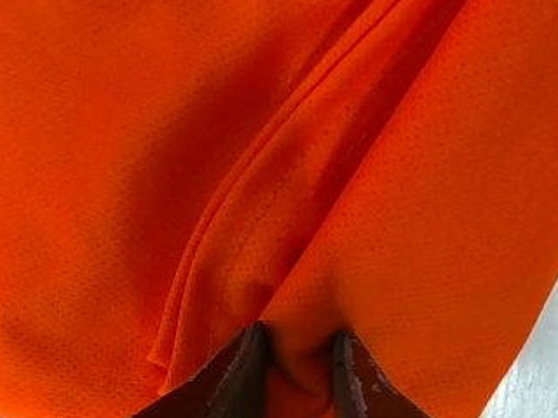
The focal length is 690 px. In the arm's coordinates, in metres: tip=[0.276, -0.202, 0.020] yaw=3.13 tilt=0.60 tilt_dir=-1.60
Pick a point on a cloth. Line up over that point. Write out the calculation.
Cloth: pixel (115, 103)
Where the gripper would land: (298, 346)
Error right in the image ≈ -0.039 m
Error up in the image ≈ 0.051 m
Image right, in the arm's axes = (cos(yaw), sin(yaw)) = (cos(3.13), sin(3.13)) = (-1.000, 0.012)
Image up, in the arm's axes = (-sin(yaw), cos(yaw)) = (-0.012, -1.000)
Move = error right × image right + error up × image up = -0.039 × (-1.000, 0.012) + 0.051 × (-0.012, -1.000) = (0.038, -0.051) m
New position = tip + move = (0.276, -0.202) + (0.038, -0.051) = (0.314, -0.253) m
Distance to move = √(0.038² + (-0.051)²) = 0.064 m
Lined up before moving (within 0.02 m)? 0.064 ≥ 0.02, so no
